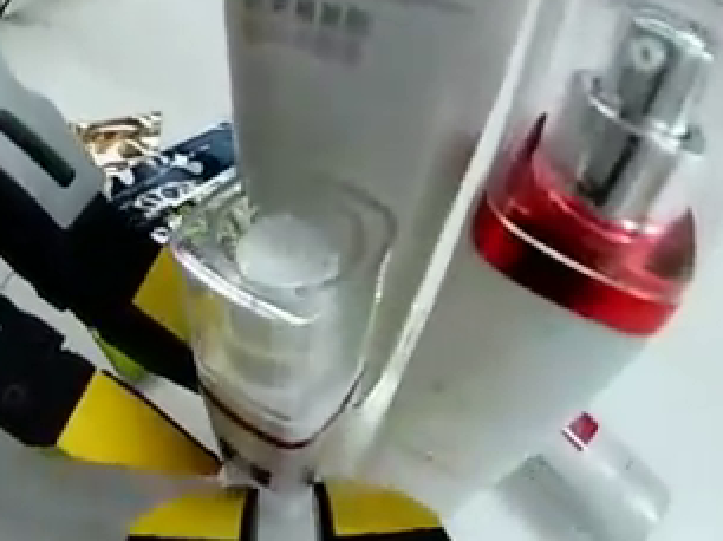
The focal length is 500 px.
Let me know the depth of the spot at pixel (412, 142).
7.9 centimeters.
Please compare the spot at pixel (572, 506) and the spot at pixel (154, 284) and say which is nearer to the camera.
The spot at pixel (154, 284).
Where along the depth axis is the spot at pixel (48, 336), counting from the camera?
8.8 centimeters.
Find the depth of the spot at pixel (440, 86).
7.1 centimeters.
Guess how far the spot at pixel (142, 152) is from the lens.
25.9 centimeters.
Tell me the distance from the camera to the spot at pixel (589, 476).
14.5 centimeters.
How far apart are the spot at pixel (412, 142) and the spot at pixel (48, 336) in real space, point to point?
8.1 centimeters.
